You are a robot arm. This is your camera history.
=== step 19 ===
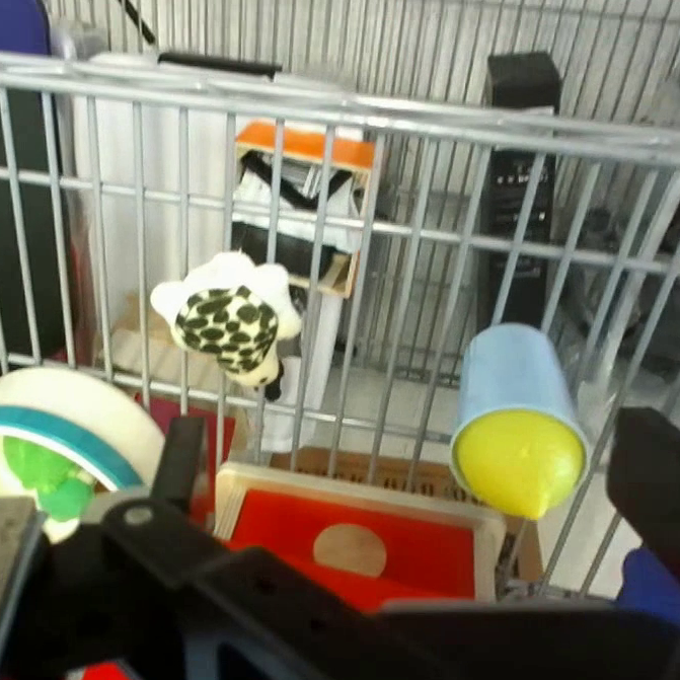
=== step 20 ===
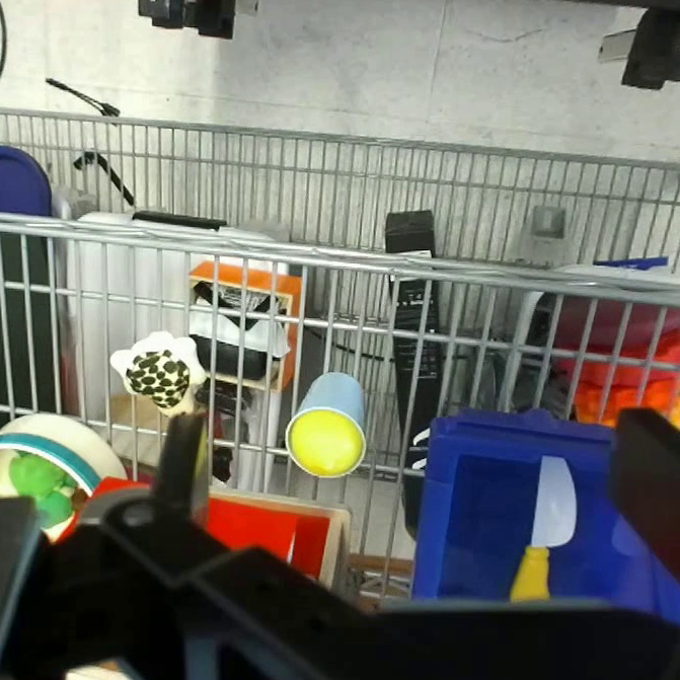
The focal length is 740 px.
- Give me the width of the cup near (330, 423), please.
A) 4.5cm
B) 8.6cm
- A
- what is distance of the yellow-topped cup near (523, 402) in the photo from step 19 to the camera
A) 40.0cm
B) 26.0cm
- B
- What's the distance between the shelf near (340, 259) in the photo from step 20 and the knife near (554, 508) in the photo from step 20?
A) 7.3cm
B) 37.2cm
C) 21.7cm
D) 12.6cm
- C
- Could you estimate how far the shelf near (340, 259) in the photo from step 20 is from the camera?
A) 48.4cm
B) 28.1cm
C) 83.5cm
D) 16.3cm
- A
